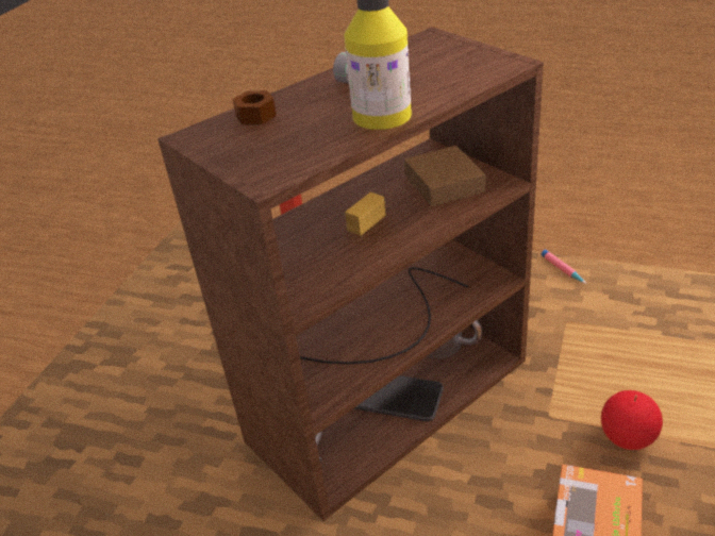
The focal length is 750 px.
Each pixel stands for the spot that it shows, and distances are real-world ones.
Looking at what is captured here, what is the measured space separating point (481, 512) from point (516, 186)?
1.355 ft

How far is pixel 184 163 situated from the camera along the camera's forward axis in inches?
29.82

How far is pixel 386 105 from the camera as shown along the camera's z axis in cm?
74.3

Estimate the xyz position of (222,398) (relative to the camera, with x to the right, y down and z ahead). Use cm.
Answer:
(-20.2, 19.6, 114.7)

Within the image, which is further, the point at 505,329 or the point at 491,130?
the point at 505,329

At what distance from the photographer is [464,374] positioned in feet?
3.673

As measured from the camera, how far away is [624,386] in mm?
1085

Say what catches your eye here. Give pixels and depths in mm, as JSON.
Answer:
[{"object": "nut", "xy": [254, 107], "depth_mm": 778}, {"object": "marker", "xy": [561, 266], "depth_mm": 1302}]

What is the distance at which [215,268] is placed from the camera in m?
0.831

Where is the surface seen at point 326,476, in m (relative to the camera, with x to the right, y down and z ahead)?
(-0.041, 0.276, 0.999)

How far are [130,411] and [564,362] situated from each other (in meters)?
0.658

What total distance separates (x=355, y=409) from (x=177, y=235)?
0.612m

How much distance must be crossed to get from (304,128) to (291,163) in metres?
0.071

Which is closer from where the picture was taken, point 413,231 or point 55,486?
point 413,231

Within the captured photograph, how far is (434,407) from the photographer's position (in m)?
1.064

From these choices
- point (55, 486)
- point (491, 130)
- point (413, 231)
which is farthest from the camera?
point (55, 486)

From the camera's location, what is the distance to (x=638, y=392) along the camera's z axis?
0.984 metres

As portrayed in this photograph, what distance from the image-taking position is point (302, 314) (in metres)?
0.784
